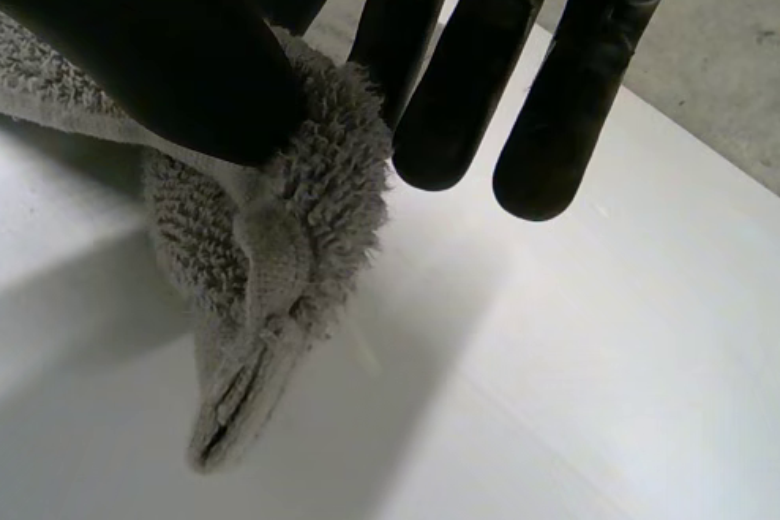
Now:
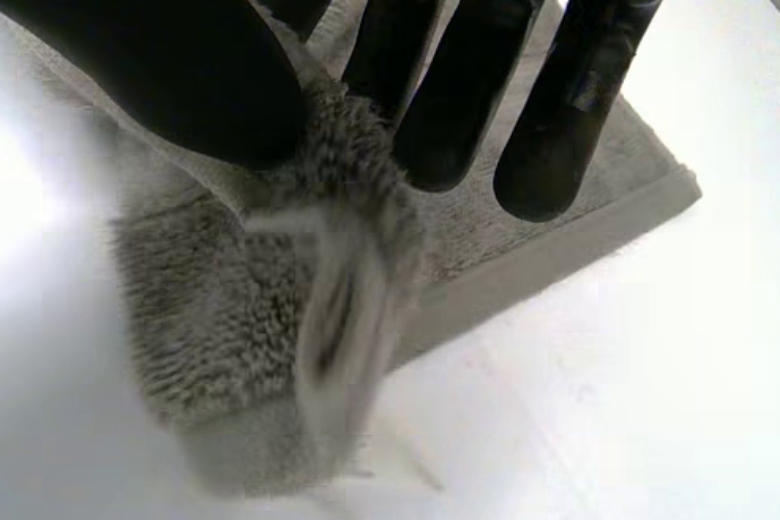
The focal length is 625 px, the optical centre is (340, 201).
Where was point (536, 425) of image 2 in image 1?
[390, 309]
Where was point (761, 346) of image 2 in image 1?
[591, 229]
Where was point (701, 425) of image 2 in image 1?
[560, 295]
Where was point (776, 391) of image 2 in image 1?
[616, 263]
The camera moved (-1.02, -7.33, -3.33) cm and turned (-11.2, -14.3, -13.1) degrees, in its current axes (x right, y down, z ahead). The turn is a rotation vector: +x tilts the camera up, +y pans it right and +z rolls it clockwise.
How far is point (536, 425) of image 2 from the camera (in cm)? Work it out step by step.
In image 1: (390, 309)
Lens distortion: small
Corrected for the turn = (390, 309) rotated by (11.2, 14.3, 13.1) degrees = (537, 215)
Parallax in y = 215 - 425 = -210 px
Pixels from centre = 215 - 201 = 14 px
Depth = (focal length × move down - pixels from centre × move ahead) / parallax = (625 × (-7.33) - 14 × (-3.33)) / (-210) = (-4581.25 - (-46.62)) / (-210) = -4534.63 / (-210) = 21.6 cm
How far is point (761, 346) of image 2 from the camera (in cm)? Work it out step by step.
In image 1: (591, 229)
Lens distortion: small
Corrected for the turn = (591, 229) rotated by (11.2, 14.3, 13.1) degrees = (796, 186)
Parallax in y = 186 - 346 = -160 px
Pixels from centre = 186 - 201 = -15 px
Depth = (focal length × move down - pixels from centre × move ahead) / parallax = (625 × (-7.33) - (-15) × (-3.33)) / (-160) = (-4581.25 - 49.95) / (-160) = -4631.2 / (-160) = 28.9 cm
